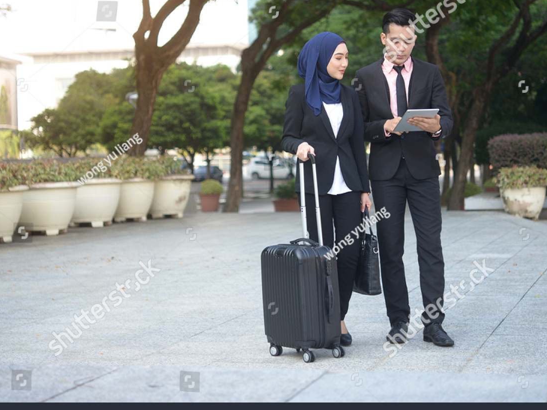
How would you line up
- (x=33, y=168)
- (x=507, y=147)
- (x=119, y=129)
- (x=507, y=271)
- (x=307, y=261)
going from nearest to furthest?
(x=307, y=261) → (x=507, y=271) → (x=33, y=168) → (x=507, y=147) → (x=119, y=129)

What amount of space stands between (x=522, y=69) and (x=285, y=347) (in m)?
18.1

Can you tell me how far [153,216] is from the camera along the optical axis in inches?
575

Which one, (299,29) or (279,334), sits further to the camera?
(299,29)

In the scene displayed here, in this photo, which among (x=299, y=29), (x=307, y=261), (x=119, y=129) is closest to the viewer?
(x=307, y=261)

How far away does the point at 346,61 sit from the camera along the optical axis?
3.74 meters

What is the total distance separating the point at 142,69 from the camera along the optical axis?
13.9 metres

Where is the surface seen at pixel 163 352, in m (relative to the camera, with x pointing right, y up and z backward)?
(-0.65, -0.87, -4.16)

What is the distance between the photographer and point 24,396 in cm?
334

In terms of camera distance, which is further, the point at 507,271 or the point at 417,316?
the point at 507,271

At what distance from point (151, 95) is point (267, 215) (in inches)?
157

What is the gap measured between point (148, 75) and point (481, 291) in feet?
31.5

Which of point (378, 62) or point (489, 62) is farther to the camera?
point (489, 62)

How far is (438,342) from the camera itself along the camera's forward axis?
4114mm

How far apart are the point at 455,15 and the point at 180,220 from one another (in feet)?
24.5

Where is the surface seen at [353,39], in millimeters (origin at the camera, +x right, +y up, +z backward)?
(2590, 5325, -22383)

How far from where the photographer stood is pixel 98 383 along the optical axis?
347cm

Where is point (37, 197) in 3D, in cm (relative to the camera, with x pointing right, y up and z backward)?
(-371, 12, -1102)

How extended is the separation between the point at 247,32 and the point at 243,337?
7330cm

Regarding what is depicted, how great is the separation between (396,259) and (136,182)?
9.88m

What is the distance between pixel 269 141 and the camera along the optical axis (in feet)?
127

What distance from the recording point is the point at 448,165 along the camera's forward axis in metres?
23.0

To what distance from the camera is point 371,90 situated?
4.22 m
